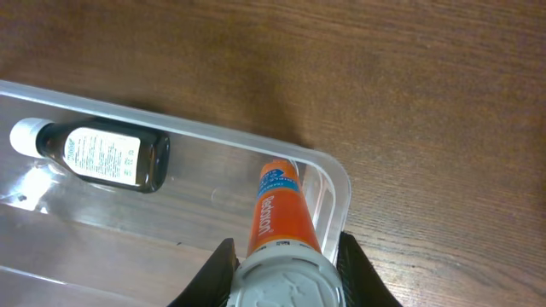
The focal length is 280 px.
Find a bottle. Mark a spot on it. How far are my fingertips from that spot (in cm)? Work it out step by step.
Where the fingertips would meet: at (269, 254), depth ≈ 9.5 cm
Bottle: at (113, 152), depth ≈ 20.3 cm
Ahead = object depth − fingertip depth = 20.3 − 9.5 = 10.8 cm
Right of the fingertips ≈ -11.6 cm
Down from the fingertips ≈ -3.5 cm
Straight-line distance = √(ahead² + right² + down²) = √(10.8² + (-11.6)² + (-3.5)²) = 16.2 cm
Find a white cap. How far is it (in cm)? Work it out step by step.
Position in the image: (26, 130)
Opposite edges: (23, 153), (34, 117)
Size in the image = √((34 − 23)² + (153 − 117)²) = 38 px
Real size ≈ 2.9 cm
Distance = focal length × real size / size in the image = 280 × 2.9 / 38 = 21.4 cm
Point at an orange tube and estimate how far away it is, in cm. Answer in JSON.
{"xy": [281, 222], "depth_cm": 9.4}
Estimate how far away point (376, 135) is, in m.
0.222
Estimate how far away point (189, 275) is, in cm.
25.4
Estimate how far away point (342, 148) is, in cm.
22.5
